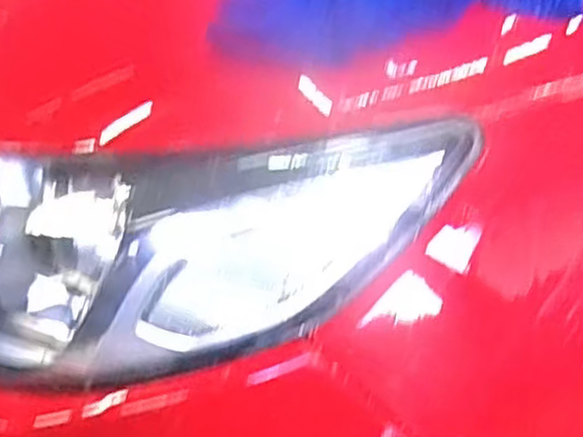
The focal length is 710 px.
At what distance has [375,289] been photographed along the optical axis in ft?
1.204

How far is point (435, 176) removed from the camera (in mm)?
367

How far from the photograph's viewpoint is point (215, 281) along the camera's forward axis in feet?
1.211

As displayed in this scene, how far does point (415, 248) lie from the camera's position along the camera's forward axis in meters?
0.366

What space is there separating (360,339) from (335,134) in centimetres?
10.8

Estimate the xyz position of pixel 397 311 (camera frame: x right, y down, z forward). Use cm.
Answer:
(5.6, 4.9, 36.5)

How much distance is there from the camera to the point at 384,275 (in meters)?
0.367

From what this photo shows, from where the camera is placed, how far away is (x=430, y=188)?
36.7 cm

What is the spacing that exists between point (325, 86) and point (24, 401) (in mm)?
316

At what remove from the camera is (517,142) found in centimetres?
36.6

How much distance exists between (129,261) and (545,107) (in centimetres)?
23.4

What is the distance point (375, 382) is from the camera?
365mm

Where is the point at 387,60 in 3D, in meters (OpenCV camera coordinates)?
(0.052, -0.084, 0.379)

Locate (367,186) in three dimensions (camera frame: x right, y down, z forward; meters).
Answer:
(0.040, -0.016, 0.369)

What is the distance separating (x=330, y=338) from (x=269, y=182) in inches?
3.40

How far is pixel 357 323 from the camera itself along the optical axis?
1.198 feet
